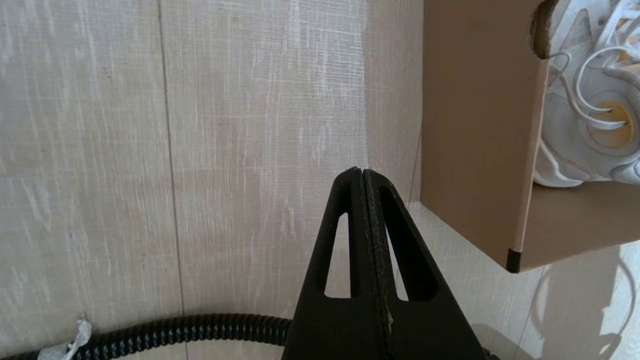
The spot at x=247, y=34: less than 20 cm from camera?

No.

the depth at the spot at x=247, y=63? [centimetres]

It's about 27.7 cm away.

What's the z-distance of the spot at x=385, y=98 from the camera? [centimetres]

I'd estimate 31.7 cm.

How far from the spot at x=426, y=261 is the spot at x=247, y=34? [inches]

Just about 8.9 in.

